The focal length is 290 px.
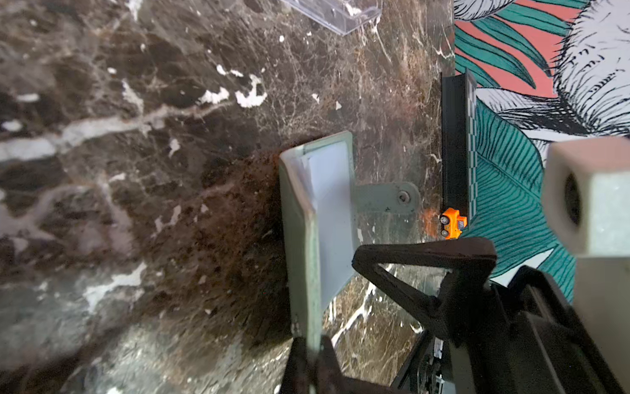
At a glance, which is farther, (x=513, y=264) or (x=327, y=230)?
(x=513, y=264)

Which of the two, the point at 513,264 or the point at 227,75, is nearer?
the point at 227,75

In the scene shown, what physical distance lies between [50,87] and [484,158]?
2.341 ft

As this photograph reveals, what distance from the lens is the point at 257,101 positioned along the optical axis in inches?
5.74

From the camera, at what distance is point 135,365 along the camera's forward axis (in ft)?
0.33

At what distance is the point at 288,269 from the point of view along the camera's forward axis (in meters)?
0.15

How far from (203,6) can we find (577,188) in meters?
0.15

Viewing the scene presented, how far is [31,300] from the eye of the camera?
0.260ft

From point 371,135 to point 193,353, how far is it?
20.4 centimetres

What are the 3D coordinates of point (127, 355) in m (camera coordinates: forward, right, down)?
(0.100, -0.065, 0.051)

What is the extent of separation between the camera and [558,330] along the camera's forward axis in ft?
0.40

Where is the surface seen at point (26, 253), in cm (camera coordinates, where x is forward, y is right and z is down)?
(7.8, -8.0, 1.5)

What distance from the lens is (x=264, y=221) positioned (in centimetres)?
15.0

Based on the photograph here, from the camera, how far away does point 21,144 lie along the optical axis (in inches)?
3.01

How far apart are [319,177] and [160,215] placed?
99 mm

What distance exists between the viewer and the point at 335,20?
0.20 metres

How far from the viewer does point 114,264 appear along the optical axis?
0.314 feet

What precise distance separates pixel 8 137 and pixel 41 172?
0.035 feet

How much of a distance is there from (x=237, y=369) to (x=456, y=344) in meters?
0.13

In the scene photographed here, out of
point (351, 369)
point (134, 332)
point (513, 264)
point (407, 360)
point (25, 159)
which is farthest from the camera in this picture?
point (513, 264)

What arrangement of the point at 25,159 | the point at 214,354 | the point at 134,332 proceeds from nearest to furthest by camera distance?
the point at 25,159
the point at 134,332
the point at 214,354

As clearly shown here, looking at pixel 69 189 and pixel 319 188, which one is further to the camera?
pixel 319 188

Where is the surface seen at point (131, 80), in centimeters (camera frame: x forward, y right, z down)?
(9.8, -6.4, -3.8)
